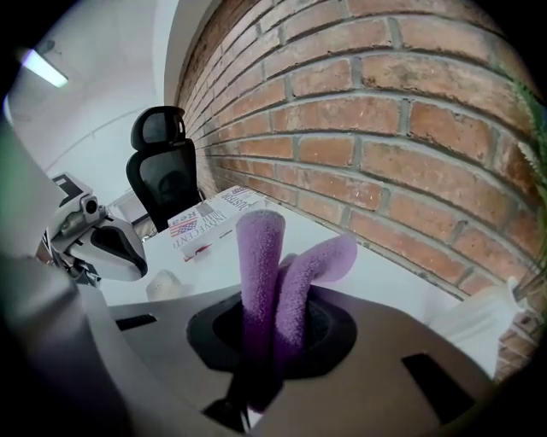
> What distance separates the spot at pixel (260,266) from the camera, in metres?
Close to 0.08 metres.
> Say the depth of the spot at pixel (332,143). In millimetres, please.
Approximately 180 millimetres.
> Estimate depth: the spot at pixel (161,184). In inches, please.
I'd say 17 inches.
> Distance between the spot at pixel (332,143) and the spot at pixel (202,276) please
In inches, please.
13 inches or so.
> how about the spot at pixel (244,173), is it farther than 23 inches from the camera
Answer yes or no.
No
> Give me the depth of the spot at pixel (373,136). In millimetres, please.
Roughly 131 millimetres.
